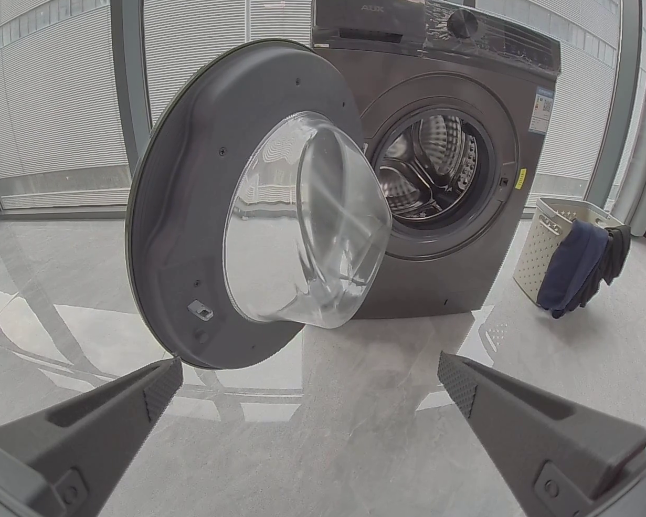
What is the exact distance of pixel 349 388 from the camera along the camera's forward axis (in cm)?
66.4

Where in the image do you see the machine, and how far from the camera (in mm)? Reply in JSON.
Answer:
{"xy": [441, 168], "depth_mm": 776}

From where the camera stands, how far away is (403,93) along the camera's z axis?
475 mm

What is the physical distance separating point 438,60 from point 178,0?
118.5cm

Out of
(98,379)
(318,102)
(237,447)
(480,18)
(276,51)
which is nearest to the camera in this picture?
(276,51)

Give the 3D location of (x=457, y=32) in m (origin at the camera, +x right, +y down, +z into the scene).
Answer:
(0.271, -0.426, 0.391)

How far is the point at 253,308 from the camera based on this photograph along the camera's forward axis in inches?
12.22

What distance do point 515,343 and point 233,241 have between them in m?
0.918

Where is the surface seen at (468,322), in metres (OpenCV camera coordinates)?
(0.481, 0.218, 0.853)

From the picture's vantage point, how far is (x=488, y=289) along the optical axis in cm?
81.9

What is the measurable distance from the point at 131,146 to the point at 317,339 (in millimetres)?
1154

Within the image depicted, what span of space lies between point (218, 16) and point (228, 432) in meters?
1.486

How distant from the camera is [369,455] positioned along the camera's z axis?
527 mm

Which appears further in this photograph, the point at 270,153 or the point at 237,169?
the point at 270,153

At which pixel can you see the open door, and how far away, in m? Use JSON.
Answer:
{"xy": [253, 210], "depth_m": 0.261}

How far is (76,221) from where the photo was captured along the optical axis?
1.228 metres

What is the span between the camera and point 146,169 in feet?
0.585

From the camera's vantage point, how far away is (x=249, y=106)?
0.217m

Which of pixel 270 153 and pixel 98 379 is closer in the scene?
pixel 270 153
